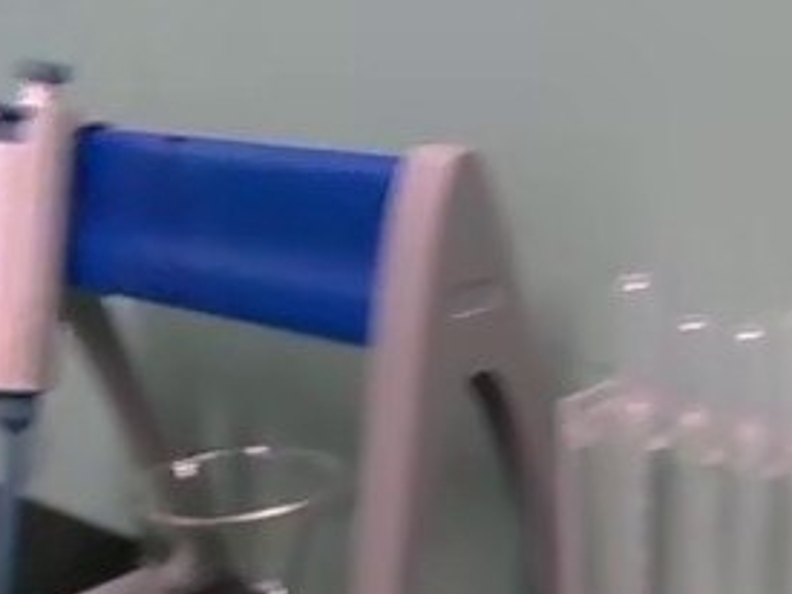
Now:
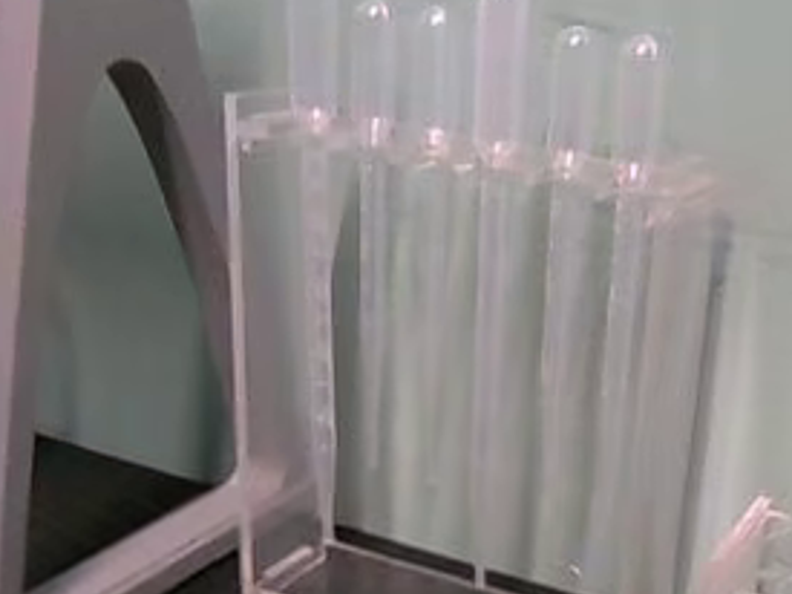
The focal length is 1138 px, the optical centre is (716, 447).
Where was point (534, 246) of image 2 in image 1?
out of view
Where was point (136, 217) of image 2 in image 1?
[471, 462]
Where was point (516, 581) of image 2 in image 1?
out of view
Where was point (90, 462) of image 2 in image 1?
out of view
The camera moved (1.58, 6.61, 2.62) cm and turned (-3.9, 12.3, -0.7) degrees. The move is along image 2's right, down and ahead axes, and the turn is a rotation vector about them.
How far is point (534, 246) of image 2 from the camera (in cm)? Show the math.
Same point in image 1: out of view, so can't triangulate
Estimated depth ≈ 40.8 cm
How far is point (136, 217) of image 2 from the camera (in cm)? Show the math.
Same point in image 1: (471, 462)
Lens distortion: small
With the camera's turn undone = (471, 462) rotated by (3.9, -12.3, 0.7) degrees = (198, 378)
Parallax in y = 378 - 217 = 161 px
Pixels from centre = 378 - 447 = -69 px
Depth = (focal length × move down - pixels from centre × move ahead) / parallax = (1138 × 6.61 - (-69) × 2.62) / 161 = (7522.18 - (-180.78)) / 161 = 7702.96 / 161 = 47.8 cm
